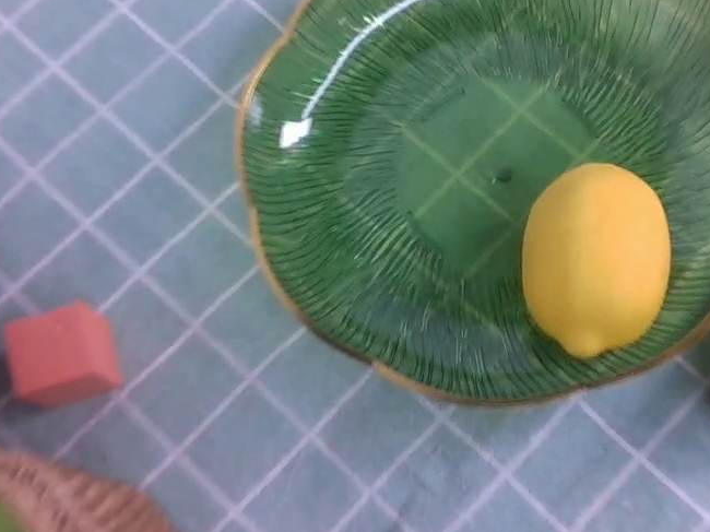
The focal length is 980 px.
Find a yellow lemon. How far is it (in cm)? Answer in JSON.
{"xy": [595, 246], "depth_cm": 40.4}
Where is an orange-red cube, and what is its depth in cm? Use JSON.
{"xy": [61, 355], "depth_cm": 43.8}
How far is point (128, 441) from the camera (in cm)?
46.1
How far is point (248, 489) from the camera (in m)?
0.452
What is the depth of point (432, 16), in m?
0.495
